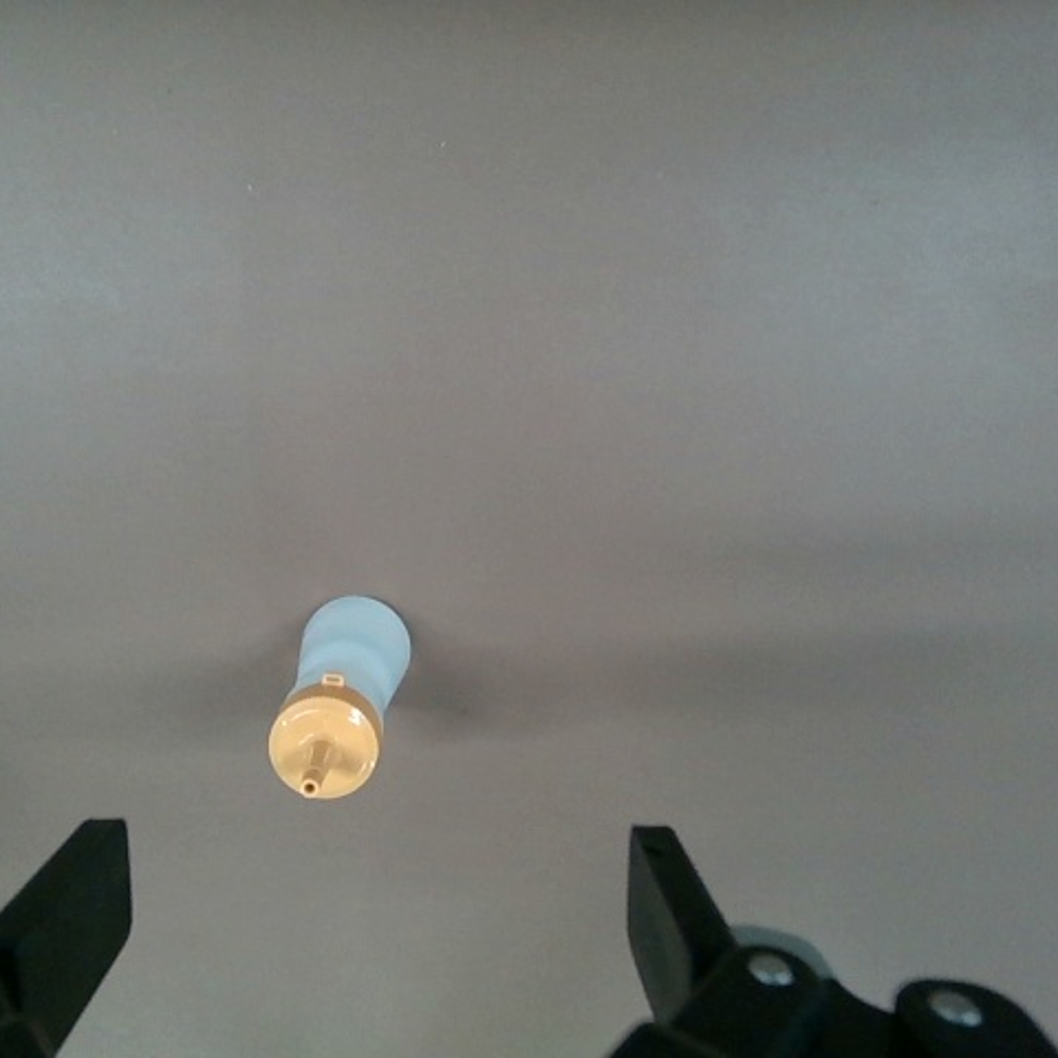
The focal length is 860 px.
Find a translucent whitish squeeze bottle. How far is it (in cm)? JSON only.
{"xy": [355, 651], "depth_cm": 47.2}
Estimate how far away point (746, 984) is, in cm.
10.1
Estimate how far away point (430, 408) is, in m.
0.532
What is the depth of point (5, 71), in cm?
49.9
